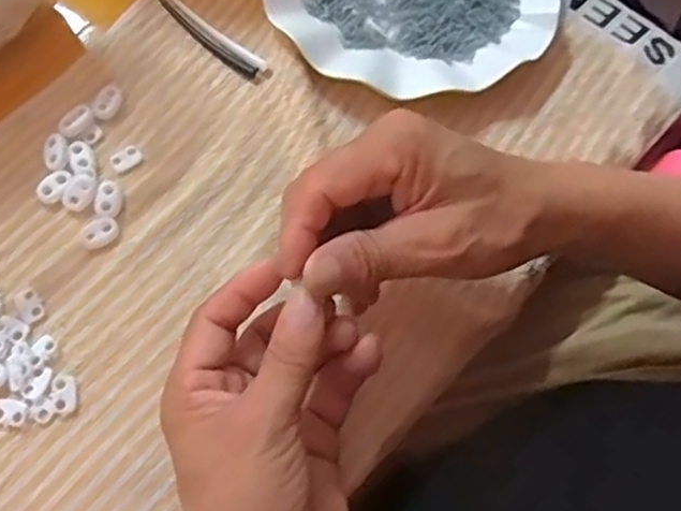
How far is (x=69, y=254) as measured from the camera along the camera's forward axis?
366 mm

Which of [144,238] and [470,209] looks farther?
[144,238]

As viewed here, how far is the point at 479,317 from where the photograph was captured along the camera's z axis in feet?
1.267

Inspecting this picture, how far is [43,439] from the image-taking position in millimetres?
333

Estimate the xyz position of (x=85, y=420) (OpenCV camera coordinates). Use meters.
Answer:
(-0.130, 0.083, 0.341)

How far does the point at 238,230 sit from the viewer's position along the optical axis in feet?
1.266

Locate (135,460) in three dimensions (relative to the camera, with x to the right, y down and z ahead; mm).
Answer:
(-103, 101, 341)

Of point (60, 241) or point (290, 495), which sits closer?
point (290, 495)

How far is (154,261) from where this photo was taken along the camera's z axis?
1.224 ft

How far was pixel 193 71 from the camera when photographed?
1.363ft

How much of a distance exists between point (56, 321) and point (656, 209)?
295 millimetres

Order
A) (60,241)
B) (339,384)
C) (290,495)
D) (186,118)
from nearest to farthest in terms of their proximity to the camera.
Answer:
1. (290,495)
2. (339,384)
3. (60,241)
4. (186,118)

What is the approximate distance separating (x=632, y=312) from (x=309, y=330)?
25.5cm

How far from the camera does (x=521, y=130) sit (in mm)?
437

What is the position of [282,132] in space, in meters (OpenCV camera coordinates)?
(-0.035, -0.073, 0.405)

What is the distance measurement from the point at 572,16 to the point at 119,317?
337 millimetres

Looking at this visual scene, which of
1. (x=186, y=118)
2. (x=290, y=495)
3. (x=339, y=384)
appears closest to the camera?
(x=290, y=495)

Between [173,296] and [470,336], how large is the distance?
16.1 centimetres

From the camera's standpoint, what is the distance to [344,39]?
0.428 meters

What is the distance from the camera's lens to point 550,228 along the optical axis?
30.4 cm

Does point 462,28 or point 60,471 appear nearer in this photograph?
point 60,471

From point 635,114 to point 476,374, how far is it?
0.606ft
